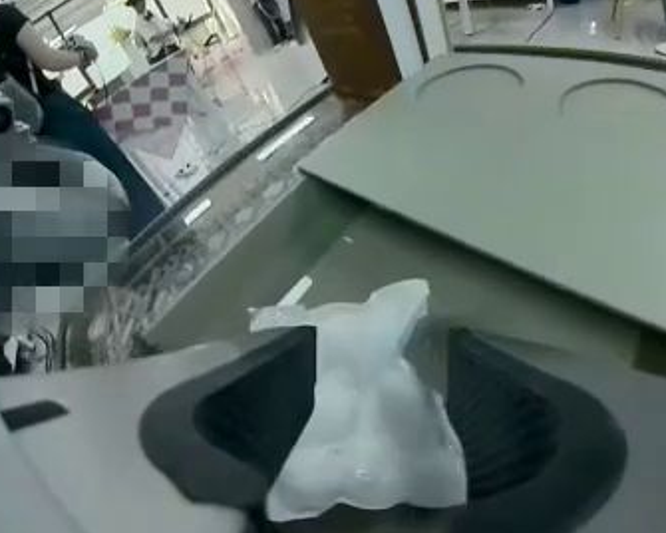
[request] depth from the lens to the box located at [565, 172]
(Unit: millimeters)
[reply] around 107 mm
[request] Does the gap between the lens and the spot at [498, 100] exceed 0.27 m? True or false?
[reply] false
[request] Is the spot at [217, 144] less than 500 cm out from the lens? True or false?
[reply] true
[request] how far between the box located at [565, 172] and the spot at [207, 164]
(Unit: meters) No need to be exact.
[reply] around 2.41 m
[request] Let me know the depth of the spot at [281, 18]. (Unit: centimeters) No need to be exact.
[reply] around 409 cm
